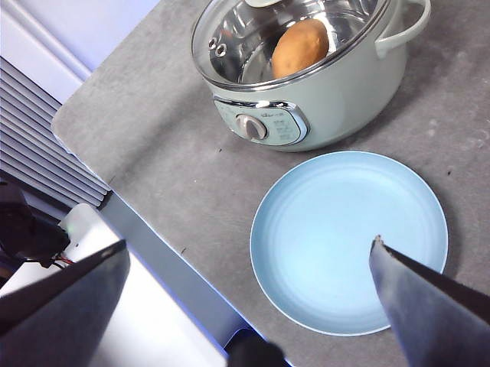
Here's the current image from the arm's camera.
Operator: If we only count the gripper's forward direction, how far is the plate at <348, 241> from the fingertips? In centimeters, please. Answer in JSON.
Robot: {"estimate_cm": 20.7}
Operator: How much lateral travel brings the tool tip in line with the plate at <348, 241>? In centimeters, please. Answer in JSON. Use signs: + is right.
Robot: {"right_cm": 10.5}
